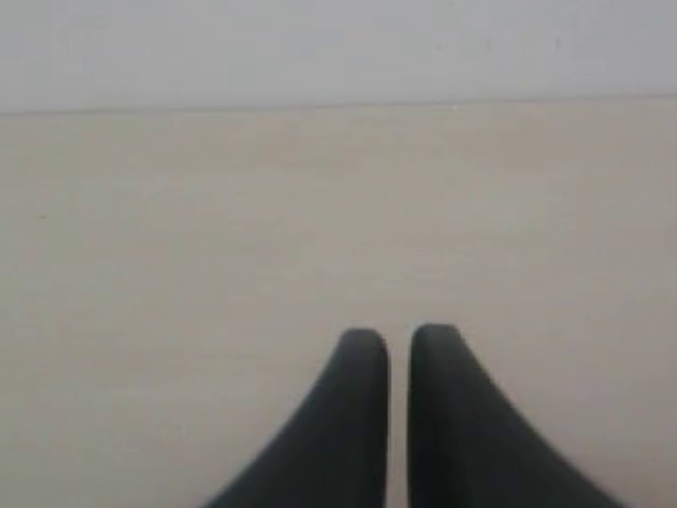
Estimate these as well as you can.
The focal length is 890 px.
In this picture, how far from the camera is point column 526, row 215?
53.5 cm
Which is at a greater distance from the camera, point column 508, row 190 or point column 403, row 33?
point column 403, row 33
closer to camera: point column 539, row 310 or point column 235, row 102?
point column 539, row 310
